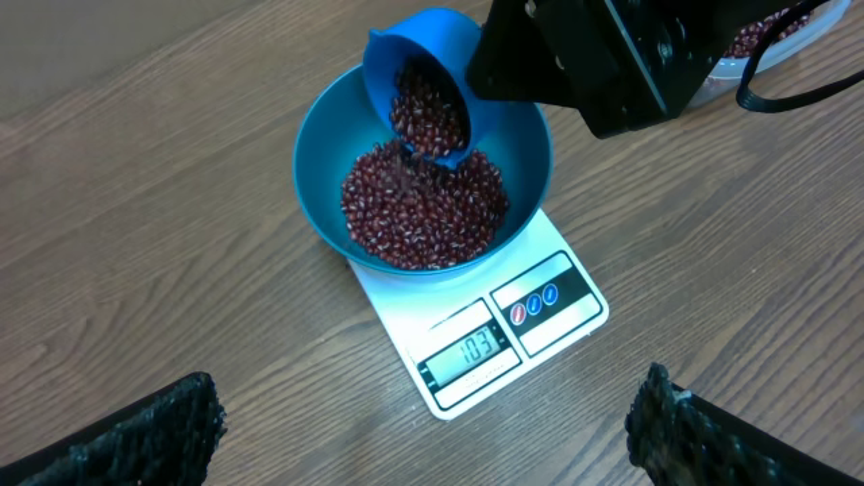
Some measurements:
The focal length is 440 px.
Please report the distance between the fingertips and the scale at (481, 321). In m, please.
Approx. 0.232 metres.
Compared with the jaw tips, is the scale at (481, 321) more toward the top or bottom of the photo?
Top.
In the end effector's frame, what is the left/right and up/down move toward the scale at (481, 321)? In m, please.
Right: 0.035 metres; down: 0.122 metres.
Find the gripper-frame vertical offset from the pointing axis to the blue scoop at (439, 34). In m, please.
Up: 0.070 metres.
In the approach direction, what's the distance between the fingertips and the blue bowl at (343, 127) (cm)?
Approx. 25.6 centimetres.
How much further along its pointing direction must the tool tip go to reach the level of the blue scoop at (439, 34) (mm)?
Approx. 179 millimetres.
